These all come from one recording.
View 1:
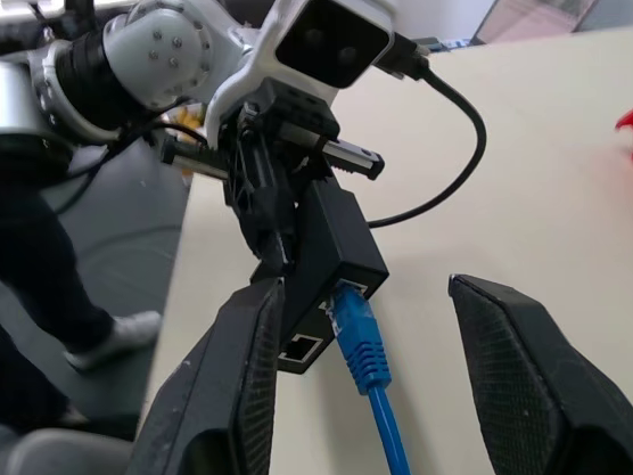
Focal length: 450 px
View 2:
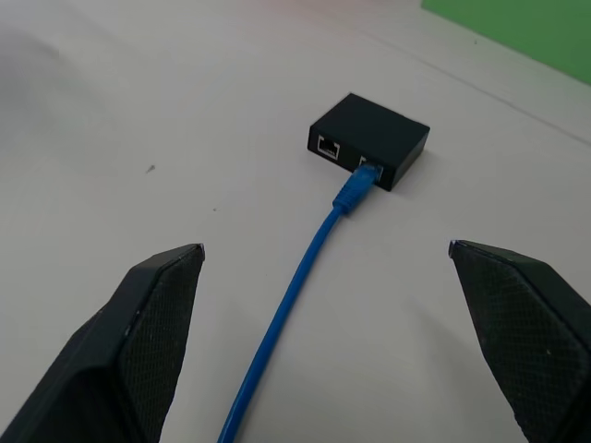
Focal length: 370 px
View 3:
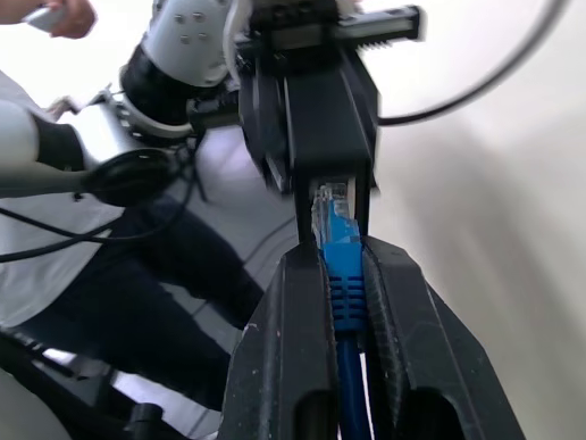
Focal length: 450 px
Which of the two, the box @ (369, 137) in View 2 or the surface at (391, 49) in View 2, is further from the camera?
The surface at (391, 49) in View 2.
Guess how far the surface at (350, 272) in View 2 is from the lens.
16.7 cm.
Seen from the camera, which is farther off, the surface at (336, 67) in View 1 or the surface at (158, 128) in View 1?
The surface at (158, 128) in View 1.
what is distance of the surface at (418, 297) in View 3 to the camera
7.1 cm.
